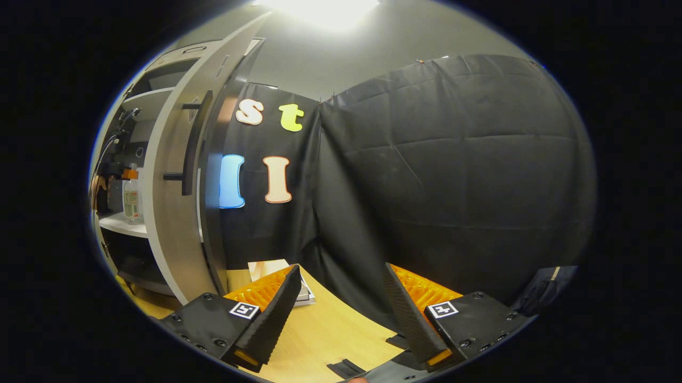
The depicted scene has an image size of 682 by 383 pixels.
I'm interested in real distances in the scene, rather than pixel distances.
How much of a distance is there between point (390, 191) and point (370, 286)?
2.091ft

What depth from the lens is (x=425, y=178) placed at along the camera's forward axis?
658 mm

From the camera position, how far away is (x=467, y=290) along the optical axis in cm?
49.6

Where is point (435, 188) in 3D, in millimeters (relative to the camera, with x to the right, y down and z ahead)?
(386, -33, 631)

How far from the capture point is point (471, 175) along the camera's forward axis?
52.0cm

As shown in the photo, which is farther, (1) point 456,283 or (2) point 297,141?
(2) point 297,141

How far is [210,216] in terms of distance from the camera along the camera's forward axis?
379mm

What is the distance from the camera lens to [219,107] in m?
0.311

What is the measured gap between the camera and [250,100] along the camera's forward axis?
835mm

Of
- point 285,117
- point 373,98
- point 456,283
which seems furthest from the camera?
point 285,117

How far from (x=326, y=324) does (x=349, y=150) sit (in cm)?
96.6

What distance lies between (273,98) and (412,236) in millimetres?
1329

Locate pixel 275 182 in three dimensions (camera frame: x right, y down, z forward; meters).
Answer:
(-0.424, -0.094, 1.024)

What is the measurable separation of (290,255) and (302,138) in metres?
0.970

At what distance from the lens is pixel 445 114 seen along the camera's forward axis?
566mm

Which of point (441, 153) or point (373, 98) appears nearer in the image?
point (441, 153)

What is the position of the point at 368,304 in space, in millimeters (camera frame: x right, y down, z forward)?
(168, 774, 850)

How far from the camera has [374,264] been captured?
845 mm

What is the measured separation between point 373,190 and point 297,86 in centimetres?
131.4

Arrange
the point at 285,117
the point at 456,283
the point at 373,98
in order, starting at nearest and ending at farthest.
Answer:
the point at 456,283 < the point at 373,98 < the point at 285,117

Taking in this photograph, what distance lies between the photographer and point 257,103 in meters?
0.877

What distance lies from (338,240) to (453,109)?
101.3 centimetres

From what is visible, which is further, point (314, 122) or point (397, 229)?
point (314, 122)
